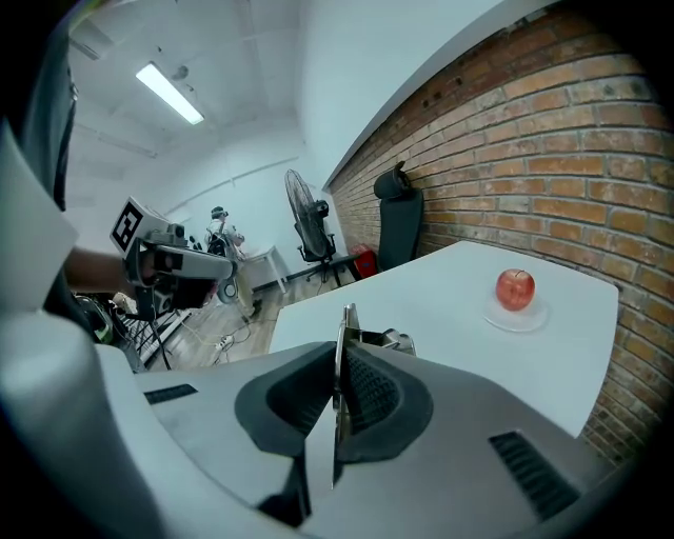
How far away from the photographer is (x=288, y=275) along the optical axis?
9.955 ft

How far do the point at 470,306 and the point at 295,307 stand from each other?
19.48 inches

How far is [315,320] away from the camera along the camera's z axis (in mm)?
423

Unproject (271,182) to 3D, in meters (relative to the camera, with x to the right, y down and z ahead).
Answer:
(-1.190, -1.462, 2.522)

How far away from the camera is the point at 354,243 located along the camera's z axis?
93.51 inches

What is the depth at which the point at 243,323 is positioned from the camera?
1.99 meters

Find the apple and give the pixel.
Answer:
[515,287]

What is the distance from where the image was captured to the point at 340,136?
1.09 meters

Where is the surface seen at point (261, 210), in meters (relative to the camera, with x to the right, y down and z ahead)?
(-1.375, -0.988, 2.618)

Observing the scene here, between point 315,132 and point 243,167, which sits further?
point 243,167

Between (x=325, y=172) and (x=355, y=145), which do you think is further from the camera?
(x=325, y=172)

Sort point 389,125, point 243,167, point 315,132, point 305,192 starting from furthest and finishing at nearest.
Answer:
point 243,167 → point 315,132 → point 305,192 → point 389,125

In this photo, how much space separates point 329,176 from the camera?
184.4 cm

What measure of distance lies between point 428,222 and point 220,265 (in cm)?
93.5

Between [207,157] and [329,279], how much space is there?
3195 mm

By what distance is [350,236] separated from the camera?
2.46 metres

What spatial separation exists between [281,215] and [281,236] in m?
0.38

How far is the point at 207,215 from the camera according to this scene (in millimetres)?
2424
